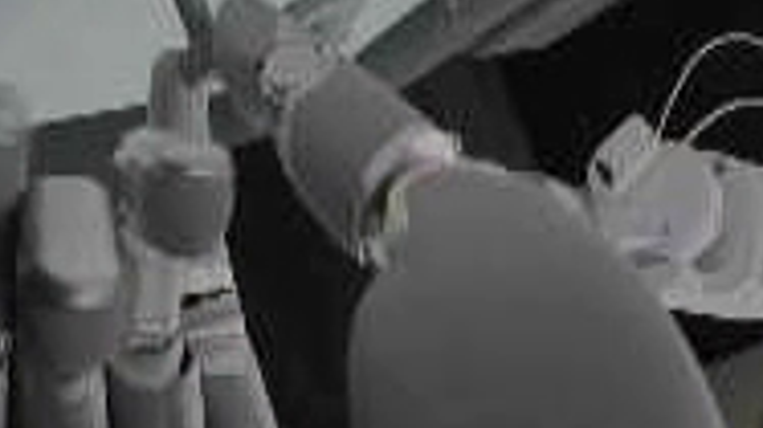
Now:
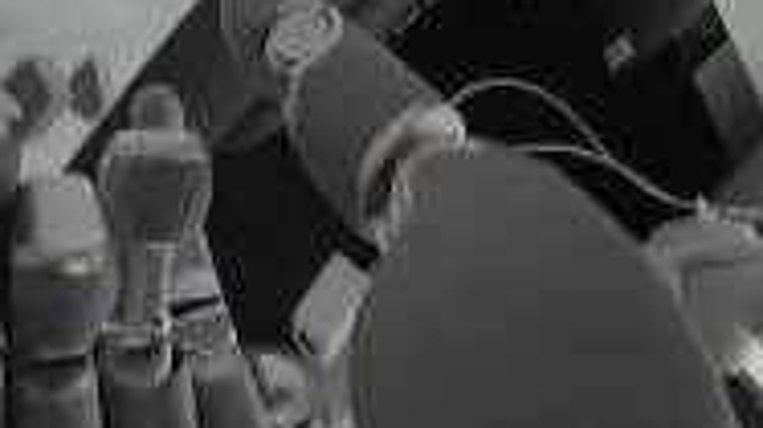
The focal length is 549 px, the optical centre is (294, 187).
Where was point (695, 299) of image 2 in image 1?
out of view
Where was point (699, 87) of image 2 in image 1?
out of view
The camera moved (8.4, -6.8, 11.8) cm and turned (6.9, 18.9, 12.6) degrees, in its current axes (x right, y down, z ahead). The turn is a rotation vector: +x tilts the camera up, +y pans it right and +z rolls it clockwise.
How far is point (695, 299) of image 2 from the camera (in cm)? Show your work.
Match in image 1: out of view, so can't triangulate
Depth ≈ 39.8 cm
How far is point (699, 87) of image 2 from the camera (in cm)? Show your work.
Match in image 1: out of view, so can't triangulate
Depth ≈ 321.0 cm
